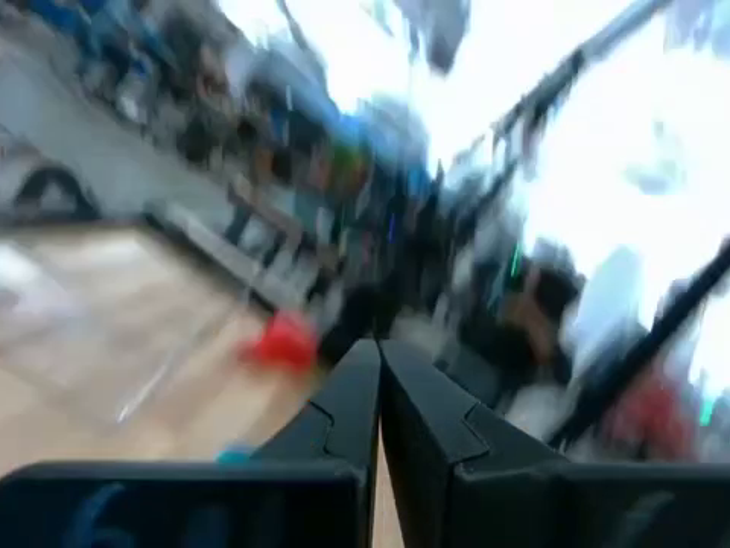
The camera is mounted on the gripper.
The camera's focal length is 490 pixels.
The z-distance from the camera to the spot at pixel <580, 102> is 3387 mm.
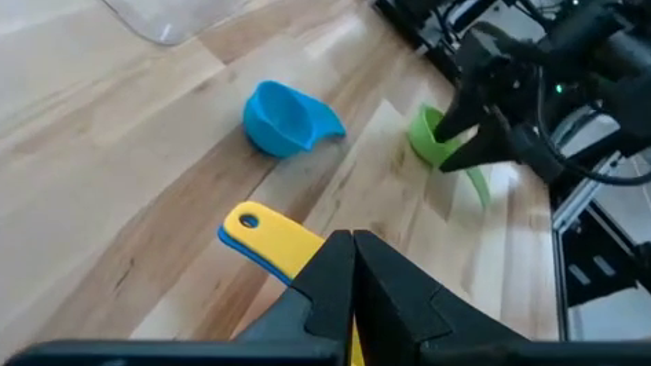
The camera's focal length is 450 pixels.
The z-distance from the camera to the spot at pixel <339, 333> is 61 mm.
